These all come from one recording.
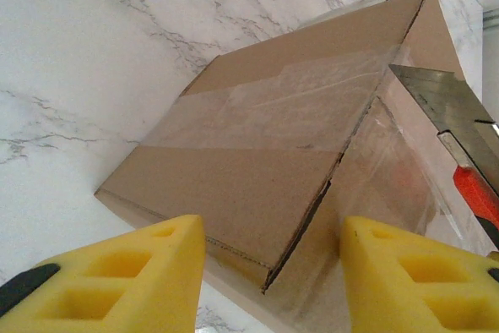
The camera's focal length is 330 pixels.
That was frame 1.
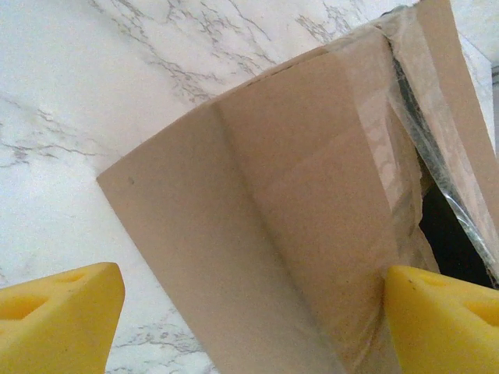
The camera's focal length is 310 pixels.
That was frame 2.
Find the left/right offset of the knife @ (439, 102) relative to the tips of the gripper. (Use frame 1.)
49 mm right

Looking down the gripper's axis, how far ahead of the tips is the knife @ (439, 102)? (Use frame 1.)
21 mm

